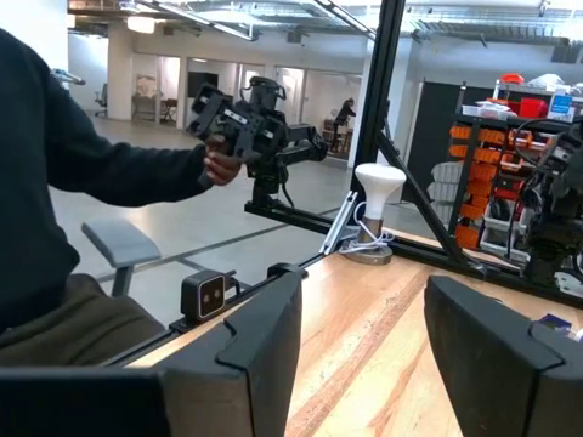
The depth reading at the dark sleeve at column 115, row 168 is 2.3 feet.
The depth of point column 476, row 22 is 15.0 feet.
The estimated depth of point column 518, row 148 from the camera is 6.8 feet.
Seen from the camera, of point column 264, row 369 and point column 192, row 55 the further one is point column 192, row 55.
